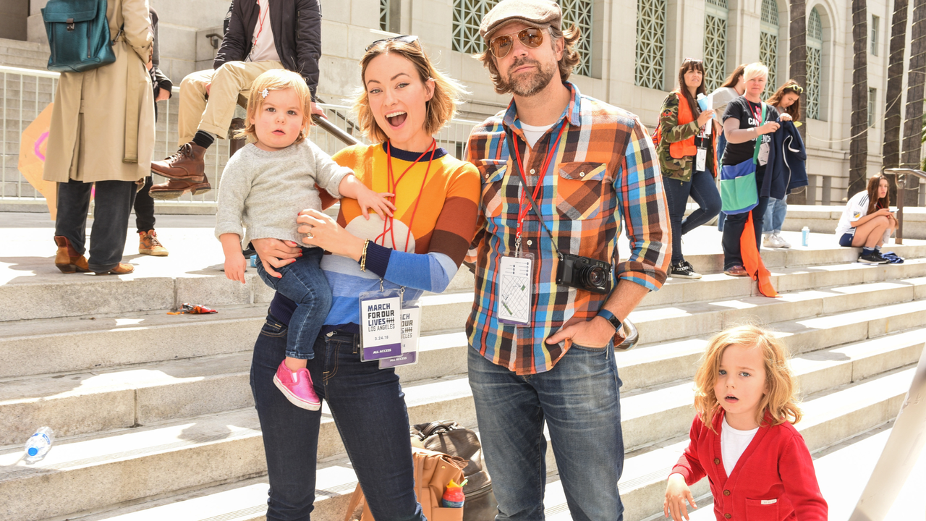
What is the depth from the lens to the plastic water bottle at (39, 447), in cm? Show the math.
Opposite edges: (51, 428), (26, 462)
Real span parallel to the image plane ~ 17.3 cm
Apparent span = sqrt((51 - 26)**2 + (462 - 428)**2) = 42 px
Focal length ~ 690 px
Distance from the camera = focal length * real span / apparent span = 690 * 17.3 / 42 = 284.2 cm
